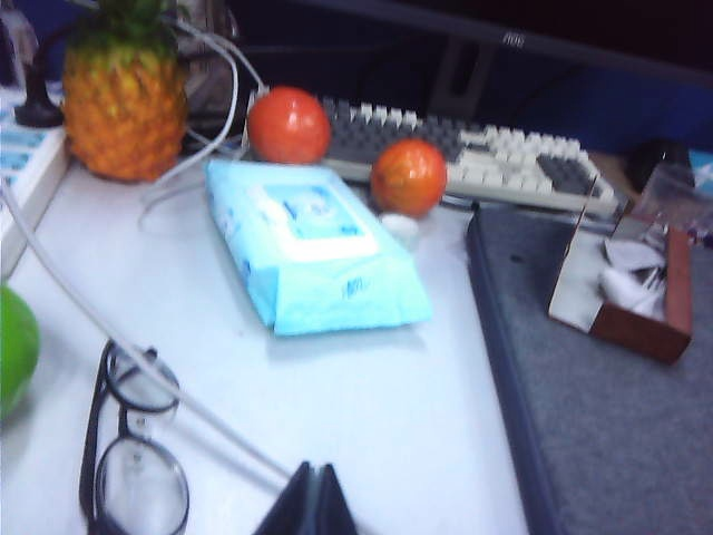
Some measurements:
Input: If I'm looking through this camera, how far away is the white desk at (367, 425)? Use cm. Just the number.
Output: 29.1
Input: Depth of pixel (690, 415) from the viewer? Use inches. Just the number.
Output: 12.8
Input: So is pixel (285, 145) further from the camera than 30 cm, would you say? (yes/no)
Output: yes
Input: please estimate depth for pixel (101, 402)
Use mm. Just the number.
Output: 267
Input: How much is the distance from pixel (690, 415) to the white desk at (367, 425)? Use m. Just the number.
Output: 0.210
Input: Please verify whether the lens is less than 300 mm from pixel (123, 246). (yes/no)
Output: no
